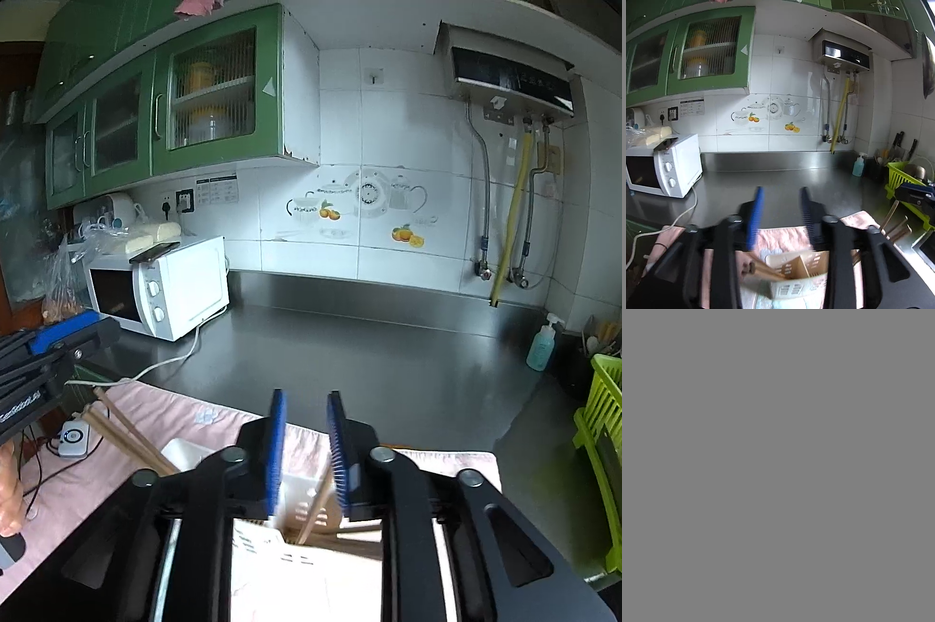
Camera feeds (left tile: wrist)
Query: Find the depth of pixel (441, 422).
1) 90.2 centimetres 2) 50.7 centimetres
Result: 2
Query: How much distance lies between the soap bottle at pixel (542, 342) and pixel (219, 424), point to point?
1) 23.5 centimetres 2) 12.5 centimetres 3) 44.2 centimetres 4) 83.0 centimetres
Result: 4
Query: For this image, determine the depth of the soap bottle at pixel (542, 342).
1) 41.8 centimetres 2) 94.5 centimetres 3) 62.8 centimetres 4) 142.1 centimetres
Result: 3
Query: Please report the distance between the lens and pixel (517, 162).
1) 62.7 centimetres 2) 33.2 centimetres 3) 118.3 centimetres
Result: 1
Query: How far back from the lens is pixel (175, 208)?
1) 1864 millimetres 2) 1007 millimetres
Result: 2
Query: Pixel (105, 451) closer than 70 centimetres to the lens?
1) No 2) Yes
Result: 2
